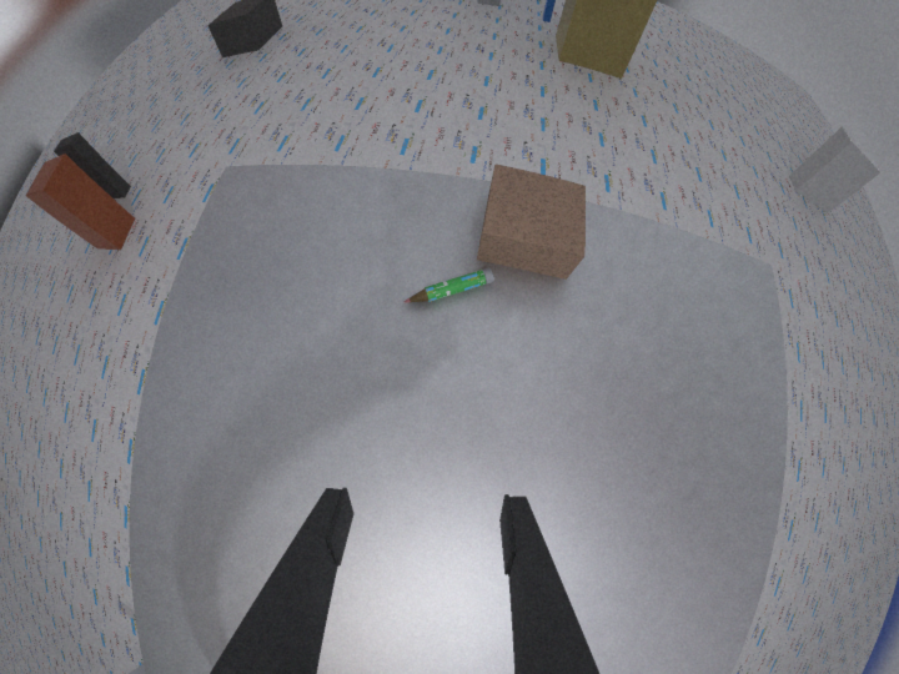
How far must the fingertips go to be at the marker near (453, 286) in cm? Answer in a sentence.
=> Measured at the fingertips, my distance to the marker near (453, 286) is 29.0 cm.
Tell me which way, left or right, the TCP should go for pixel (297, 433). Tell me briefly.
=> To grasp pixel (297, 433), the jaws have to slide left.
I'm trying to aim at the box near (533, 222) — tell me the sideways and up/down shift. Measure in cm. Answer in a sentence.
=> The end effector points straight at the box near (533, 222) after shifting 9.5 cm right and 7.5 cm up.
Checking alignment with pixel (244, 355): does the arm go left or right? Tell me briefly.
=> Measured against the claw, pixel (244, 355) lies left.
How far forward must the end effector still travel before its fingertips come level with the box near (533, 222) in cm? Answer in a sentence.
=> The box near (533, 222) lies ahead of the gripper tips, along the gripper axis, by 29.5 cm.
How far is pixel (540, 482) beyond where the jaws currently end, along the gripper axis in cm? Answer in a sentence.
=> Depth-wise, along the approach, pixel (540, 482) lies in front of the fingers by 16.8 cm.
Camera view: pixel (540, 482) left or right of the gripper? Answer in a sentence.
=> With the gripper as reference, pixel (540, 482) sits to the right.
